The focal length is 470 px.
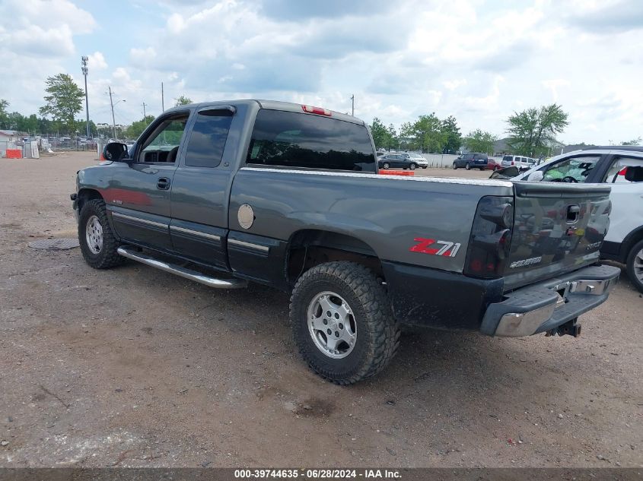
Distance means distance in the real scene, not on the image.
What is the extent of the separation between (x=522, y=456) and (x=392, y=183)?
177 centimetres

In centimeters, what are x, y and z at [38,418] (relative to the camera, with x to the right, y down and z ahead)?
(-170, 107, 281)

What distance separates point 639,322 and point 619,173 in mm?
2213

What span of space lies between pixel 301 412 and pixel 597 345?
9.78ft

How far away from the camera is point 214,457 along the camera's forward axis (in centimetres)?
255

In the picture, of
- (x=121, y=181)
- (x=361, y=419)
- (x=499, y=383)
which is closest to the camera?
(x=361, y=419)

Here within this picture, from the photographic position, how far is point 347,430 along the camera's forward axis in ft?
9.39

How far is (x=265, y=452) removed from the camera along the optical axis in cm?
262

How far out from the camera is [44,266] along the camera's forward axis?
6.02 metres

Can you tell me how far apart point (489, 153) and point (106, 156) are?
81462 millimetres

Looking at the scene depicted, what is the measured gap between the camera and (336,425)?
2.91 m

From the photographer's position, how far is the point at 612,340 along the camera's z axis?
4.46 meters

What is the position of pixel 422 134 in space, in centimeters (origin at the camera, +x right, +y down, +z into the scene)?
(1515, -1595, 7000)

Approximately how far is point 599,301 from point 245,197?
280 cm

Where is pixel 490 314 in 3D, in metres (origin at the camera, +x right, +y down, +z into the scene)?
(0.96, 0.42, 2.67)

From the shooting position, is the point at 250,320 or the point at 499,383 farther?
the point at 250,320

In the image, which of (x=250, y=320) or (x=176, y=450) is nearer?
(x=176, y=450)

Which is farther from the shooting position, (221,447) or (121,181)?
(121,181)

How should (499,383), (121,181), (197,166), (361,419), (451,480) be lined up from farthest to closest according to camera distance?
(121,181), (197,166), (499,383), (361,419), (451,480)

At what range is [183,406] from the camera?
3.02m

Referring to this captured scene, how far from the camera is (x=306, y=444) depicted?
8.89 feet

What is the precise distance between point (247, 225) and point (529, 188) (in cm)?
212

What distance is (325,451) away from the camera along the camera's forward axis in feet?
8.71
